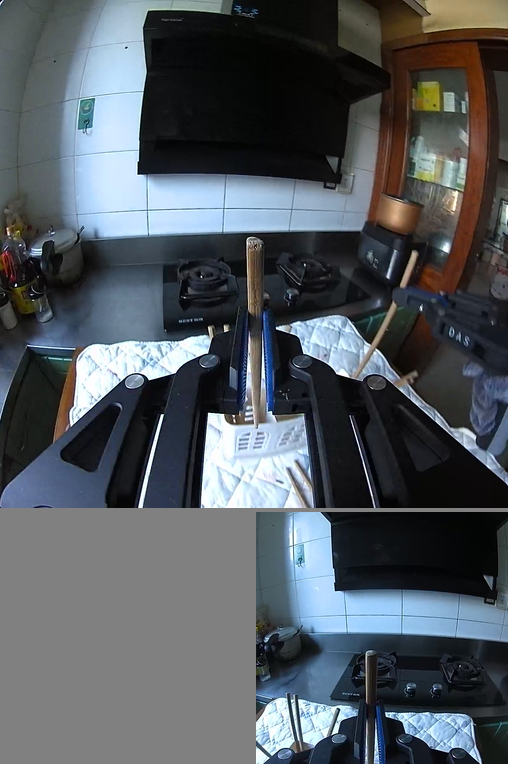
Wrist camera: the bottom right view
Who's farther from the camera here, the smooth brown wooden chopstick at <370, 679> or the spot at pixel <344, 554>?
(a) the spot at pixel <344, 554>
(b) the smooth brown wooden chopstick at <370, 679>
a
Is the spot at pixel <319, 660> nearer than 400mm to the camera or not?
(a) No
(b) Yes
a
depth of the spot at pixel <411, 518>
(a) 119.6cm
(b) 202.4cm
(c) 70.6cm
c
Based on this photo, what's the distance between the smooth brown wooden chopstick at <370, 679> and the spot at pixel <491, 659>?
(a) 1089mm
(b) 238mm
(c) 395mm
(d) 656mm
a
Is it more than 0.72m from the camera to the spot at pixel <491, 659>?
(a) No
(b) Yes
b
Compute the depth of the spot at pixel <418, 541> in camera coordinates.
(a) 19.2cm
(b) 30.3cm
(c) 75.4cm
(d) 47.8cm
c
